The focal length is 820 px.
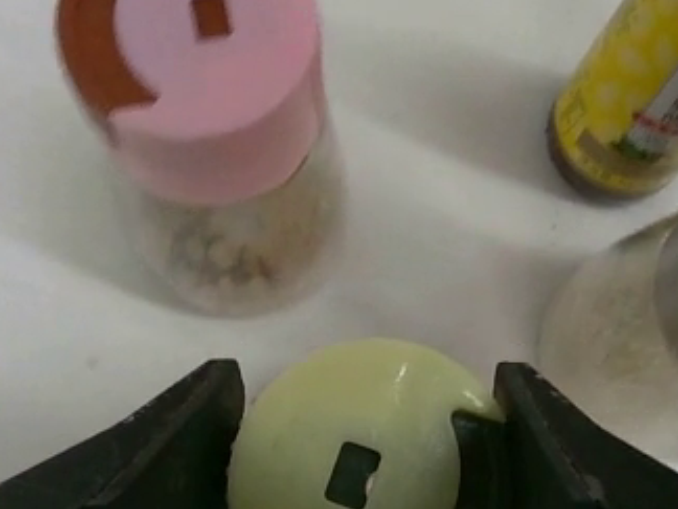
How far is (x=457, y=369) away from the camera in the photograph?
0.417 ft

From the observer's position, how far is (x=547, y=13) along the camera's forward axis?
274 mm

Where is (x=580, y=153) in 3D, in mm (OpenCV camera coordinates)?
(71, -29, 235)

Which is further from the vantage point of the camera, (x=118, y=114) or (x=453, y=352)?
(x=453, y=352)

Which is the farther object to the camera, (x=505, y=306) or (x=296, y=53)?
(x=505, y=306)

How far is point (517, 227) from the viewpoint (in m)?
0.25

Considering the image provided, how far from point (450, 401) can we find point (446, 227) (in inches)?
5.23

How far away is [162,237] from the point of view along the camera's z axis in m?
0.21

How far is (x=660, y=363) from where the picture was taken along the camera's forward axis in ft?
0.55

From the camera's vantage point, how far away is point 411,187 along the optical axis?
0.25 meters

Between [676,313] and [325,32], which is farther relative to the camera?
[325,32]

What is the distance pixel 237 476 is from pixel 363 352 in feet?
0.09

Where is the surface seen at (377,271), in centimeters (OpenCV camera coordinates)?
(1.2, 0.5, 24.6)

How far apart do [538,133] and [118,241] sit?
13.5cm

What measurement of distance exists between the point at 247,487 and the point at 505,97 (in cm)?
18.0

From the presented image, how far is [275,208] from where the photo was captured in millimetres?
190

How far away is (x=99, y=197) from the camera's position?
0.25 metres

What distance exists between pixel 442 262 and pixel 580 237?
0.04 metres

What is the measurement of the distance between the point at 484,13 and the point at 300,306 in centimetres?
11.7

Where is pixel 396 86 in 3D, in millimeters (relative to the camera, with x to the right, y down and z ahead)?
(19, -54, 264)

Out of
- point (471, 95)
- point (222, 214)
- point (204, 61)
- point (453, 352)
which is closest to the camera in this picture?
point (204, 61)

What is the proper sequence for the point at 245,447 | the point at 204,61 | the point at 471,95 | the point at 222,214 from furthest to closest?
1. the point at 471,95
2. the point at 222,214
3. the point at 204,61
4. the point at 245,447

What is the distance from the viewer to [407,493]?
0.386ft
